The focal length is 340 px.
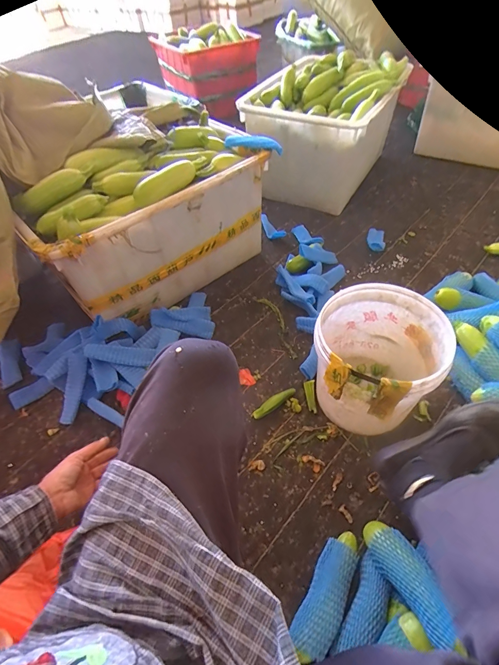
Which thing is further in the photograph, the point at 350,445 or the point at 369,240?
the point at 369,240

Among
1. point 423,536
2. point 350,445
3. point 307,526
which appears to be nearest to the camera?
point 423,536

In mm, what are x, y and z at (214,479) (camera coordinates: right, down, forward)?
(-40, 167, 386)

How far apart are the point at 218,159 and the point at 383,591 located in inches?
40.50

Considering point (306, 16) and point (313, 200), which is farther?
point (306, 16)

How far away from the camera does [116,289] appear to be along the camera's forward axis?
2.872ft

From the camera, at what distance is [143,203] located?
0.83m

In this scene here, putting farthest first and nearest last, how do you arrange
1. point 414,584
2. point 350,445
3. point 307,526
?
1. point 350,445
2. point 307,526
3. point 414,584

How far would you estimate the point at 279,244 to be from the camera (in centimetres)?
124.9

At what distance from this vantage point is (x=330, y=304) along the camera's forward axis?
732mm

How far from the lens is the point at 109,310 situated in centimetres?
91.4

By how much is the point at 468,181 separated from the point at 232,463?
1660mm

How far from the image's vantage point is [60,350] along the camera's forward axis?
0.92m

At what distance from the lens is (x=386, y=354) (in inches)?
34.31

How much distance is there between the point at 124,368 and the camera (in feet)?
2.80

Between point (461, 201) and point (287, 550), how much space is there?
141.9 cm

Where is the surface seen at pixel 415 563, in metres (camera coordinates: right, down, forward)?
(0.266, 0.370, 0.544)

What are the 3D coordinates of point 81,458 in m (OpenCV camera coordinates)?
(-0.274, 0.205, 0.555)

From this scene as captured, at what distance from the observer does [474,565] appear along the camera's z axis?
30.7 cm

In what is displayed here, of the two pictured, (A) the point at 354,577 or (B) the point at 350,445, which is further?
(B) the point at 350,445

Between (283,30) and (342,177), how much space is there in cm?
144.8

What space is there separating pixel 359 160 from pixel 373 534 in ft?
3.98

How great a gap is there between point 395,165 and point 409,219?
0.48 metres
